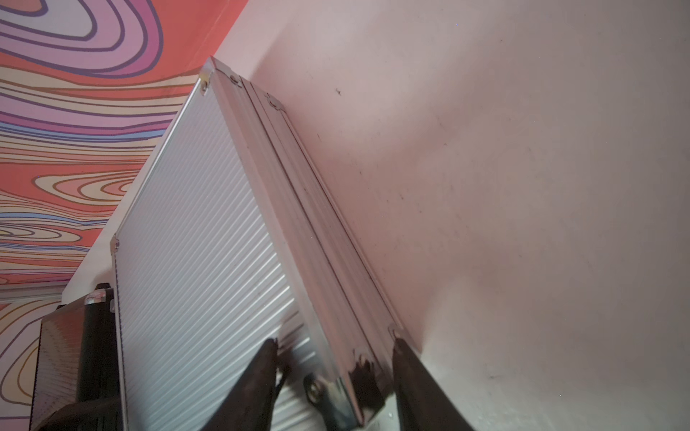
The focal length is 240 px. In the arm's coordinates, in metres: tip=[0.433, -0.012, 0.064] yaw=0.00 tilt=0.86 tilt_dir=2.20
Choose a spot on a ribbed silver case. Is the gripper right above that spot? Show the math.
Ribbed silver case: at (193, 224)
Spot straight below the gripper: (336, 353)
Error right in the image ≈ -0.098 m
Error up in the image ≈ 0.054 m
Image right, in the arm's axes = (cos(yaw), sin(yaw)) = (cos(0.00), sin(0.00)) = (1.000, 0.000)
Image up, in the arm's axes = (-sin(yaw), cos(yaw)) = (0.000, 1.000)
Move = error right · image right + error up · image up = -0.098 · (1.000, 0.000) + 0.054 · (0.000, 1.000) = (-0.098, 0.054) m
Target = tip + move = (0.433, -0.012) + (-0.098, 0.054) = (0.335, 0.042) m
Distance to move = √((-0.098)² + 0.054²) = 0.112 m
Lined up (within 0.02 m)? 0.112 ≥ 0.02, so no
